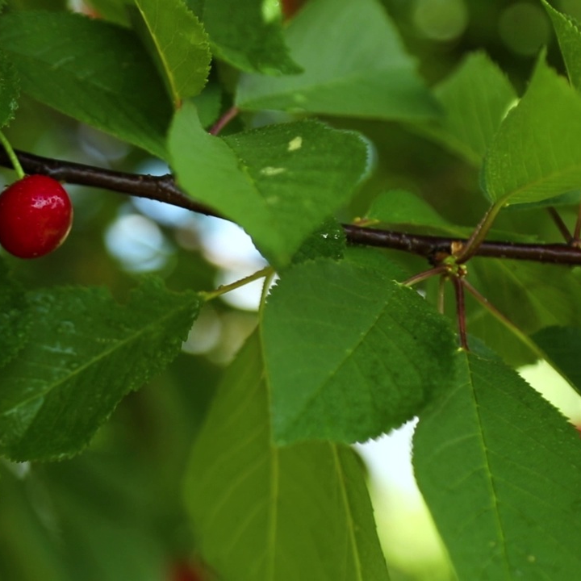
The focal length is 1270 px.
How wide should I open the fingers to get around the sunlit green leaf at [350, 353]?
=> 39 millimeters
